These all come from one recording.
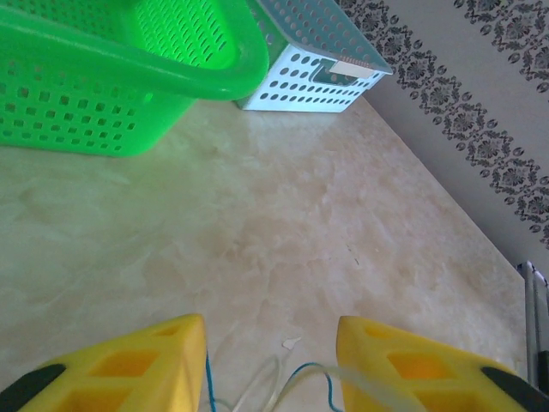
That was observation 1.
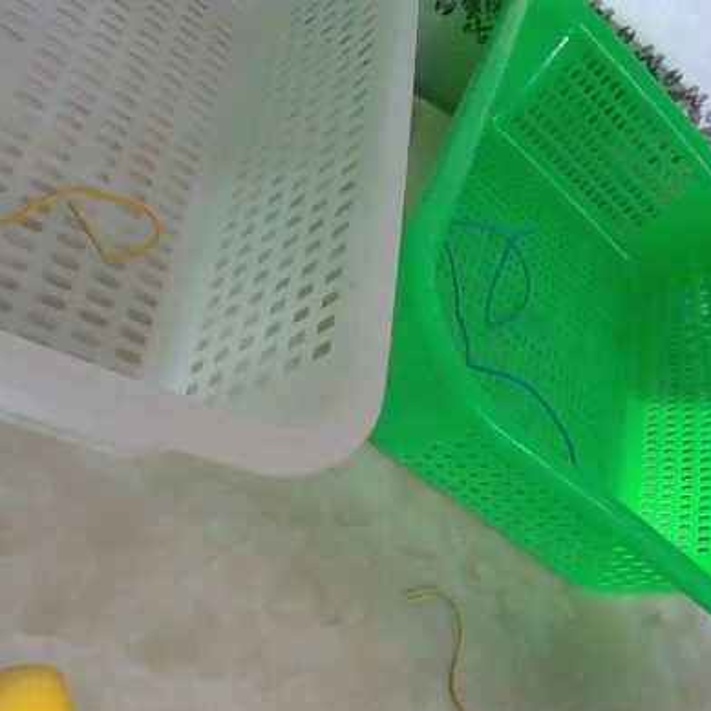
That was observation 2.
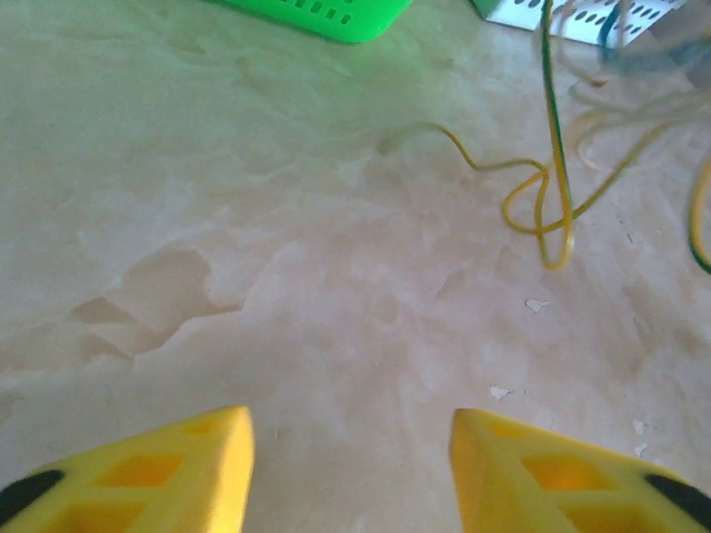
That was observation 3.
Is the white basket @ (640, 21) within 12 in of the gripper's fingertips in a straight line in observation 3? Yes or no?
No
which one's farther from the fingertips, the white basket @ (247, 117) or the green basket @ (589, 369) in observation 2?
The green basket
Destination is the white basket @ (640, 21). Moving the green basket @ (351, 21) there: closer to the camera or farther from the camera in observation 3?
Farther
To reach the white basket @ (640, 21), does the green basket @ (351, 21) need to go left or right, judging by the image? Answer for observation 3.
Right
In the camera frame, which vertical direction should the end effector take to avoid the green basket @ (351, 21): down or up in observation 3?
Down
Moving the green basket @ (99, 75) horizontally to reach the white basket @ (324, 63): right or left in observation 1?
Right
